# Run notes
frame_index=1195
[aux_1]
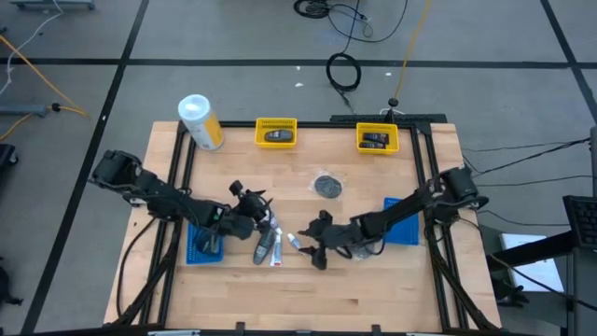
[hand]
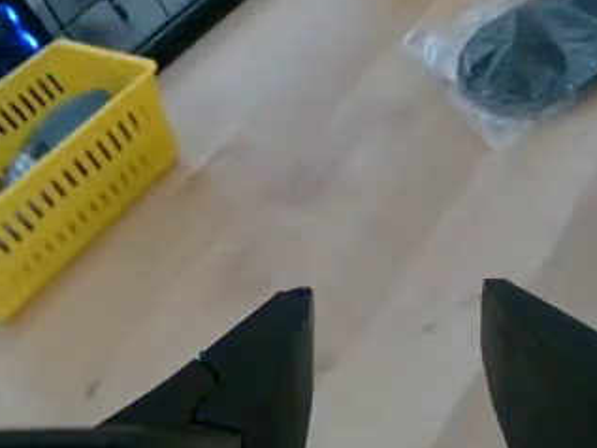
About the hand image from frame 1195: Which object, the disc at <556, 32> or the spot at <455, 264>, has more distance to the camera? the disc at <556, 32>
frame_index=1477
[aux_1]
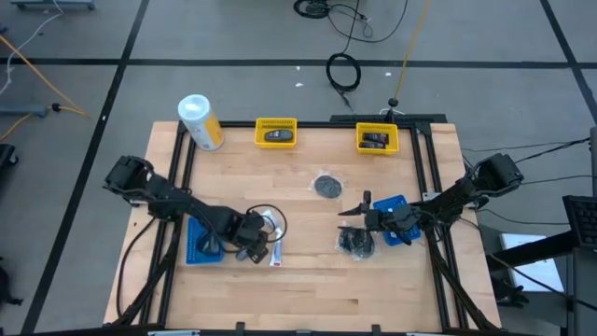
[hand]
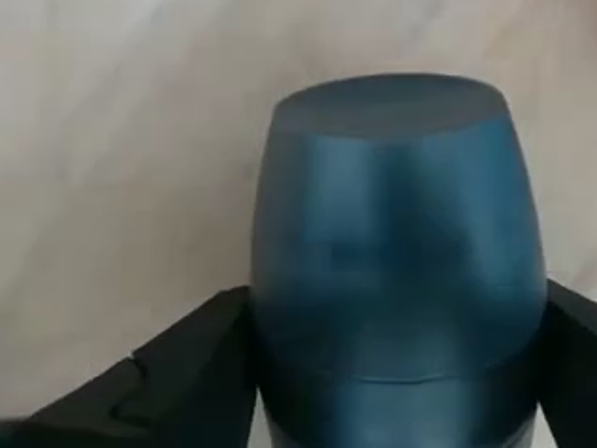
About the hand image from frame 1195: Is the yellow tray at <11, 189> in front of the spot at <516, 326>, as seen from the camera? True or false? false
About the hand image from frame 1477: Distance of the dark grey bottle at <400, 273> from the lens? around 8 cm
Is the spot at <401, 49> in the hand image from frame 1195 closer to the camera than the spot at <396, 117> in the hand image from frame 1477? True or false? false
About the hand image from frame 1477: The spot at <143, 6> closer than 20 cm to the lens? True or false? true
